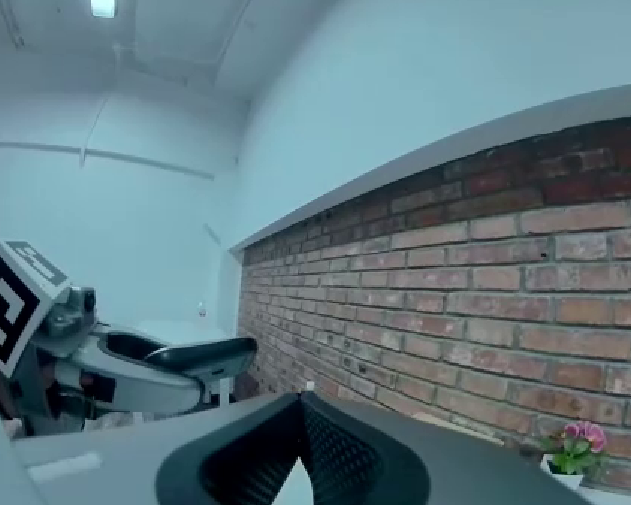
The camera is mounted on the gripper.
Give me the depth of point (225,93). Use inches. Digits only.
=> 86.8
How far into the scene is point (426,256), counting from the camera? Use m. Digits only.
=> 0.583
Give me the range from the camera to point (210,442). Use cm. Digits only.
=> 4.8
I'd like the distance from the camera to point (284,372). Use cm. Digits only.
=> 107.3
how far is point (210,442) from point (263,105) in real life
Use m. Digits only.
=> 2.223
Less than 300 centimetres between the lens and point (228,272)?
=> Yes
